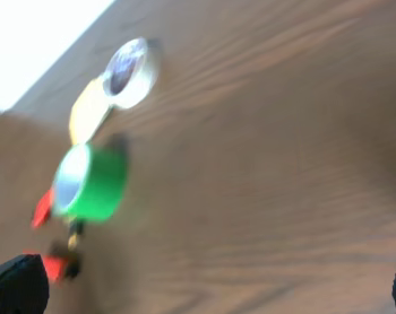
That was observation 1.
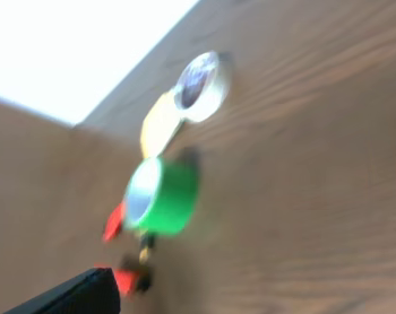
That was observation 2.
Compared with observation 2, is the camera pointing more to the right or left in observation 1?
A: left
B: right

B

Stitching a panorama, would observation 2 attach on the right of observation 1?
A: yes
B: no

B

